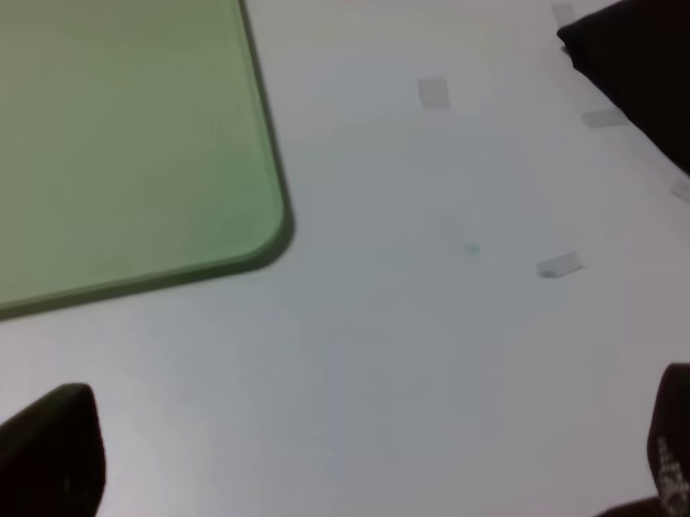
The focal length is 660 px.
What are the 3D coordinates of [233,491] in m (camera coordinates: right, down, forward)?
(-0.058, 0.121, 0.349)

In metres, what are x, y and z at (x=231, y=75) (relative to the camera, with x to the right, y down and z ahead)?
(-0.081, -0.131, 0.477)

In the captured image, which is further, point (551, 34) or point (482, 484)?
point (551, 34)

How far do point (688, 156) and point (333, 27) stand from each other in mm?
265

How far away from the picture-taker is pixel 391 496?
348 mm

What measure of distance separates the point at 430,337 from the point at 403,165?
0.405 ft

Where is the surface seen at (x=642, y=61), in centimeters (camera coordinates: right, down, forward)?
(20.4, -13.5, 46.1)

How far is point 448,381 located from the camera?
1.237 feet

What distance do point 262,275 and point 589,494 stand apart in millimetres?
218

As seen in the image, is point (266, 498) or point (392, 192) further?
point (392, 192)

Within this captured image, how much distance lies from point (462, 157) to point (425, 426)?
0.606 ft

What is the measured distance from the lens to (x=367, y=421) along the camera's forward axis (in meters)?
0.366

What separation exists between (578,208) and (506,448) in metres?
0.164

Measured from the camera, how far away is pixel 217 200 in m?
0.427

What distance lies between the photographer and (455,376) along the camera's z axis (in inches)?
14.90

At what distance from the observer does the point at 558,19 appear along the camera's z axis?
0.509 m

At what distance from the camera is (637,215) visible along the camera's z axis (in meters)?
0.428

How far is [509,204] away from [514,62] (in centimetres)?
12.3

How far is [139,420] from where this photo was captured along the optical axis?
0.366 meters

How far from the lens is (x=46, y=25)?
497 millimetres
